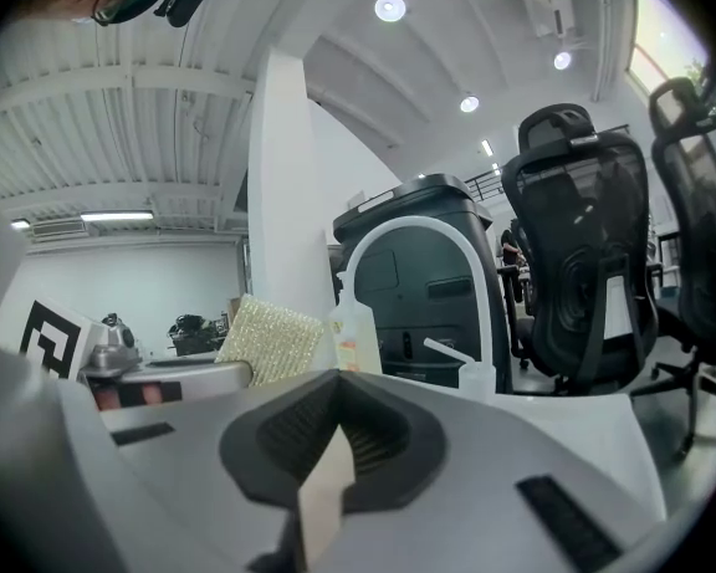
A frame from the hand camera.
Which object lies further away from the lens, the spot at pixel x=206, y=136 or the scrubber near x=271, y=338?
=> spot at pixel x=206, y=136
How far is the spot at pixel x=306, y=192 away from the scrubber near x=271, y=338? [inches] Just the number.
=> 24.9
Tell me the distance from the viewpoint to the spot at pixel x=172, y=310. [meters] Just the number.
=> 2.122
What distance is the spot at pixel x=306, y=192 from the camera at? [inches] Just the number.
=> 25.1
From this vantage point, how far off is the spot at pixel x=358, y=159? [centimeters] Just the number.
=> 225.7
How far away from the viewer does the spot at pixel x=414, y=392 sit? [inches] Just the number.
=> 3.1
